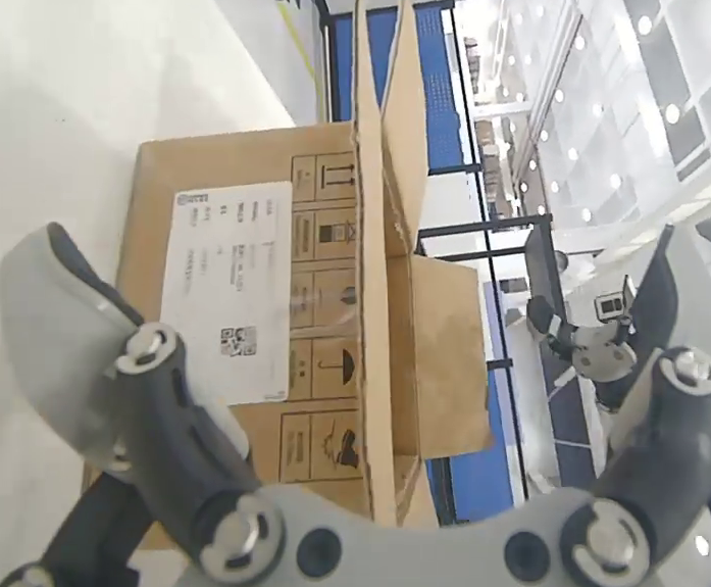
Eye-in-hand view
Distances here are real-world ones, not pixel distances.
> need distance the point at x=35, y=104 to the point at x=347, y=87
3773 millimeters.
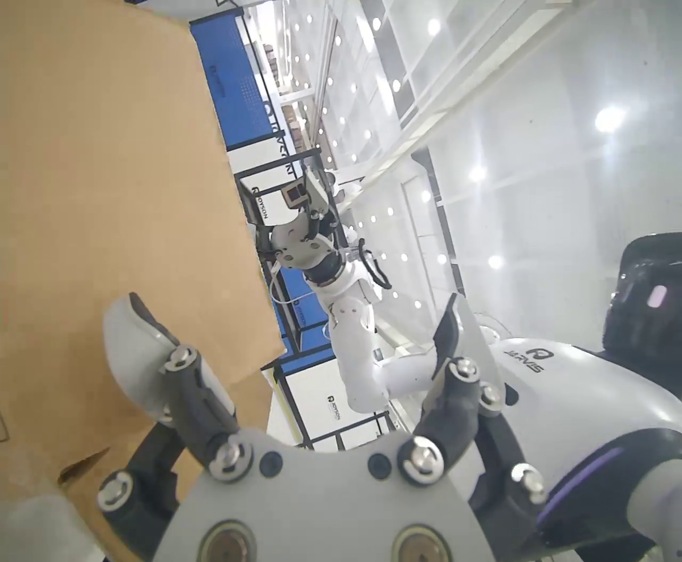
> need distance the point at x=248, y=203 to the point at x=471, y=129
5566 millimeters.
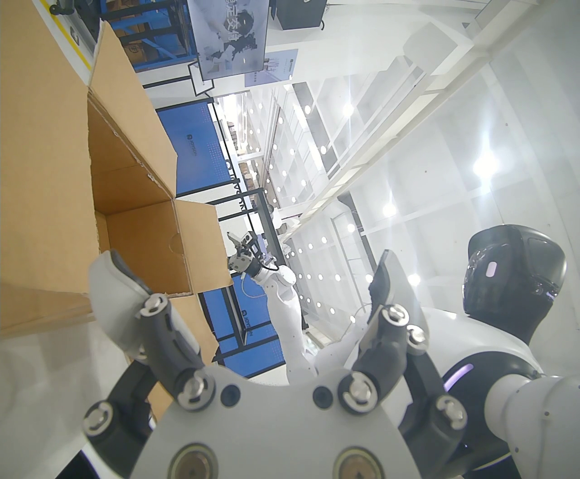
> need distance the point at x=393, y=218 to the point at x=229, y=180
4295 millimeters.
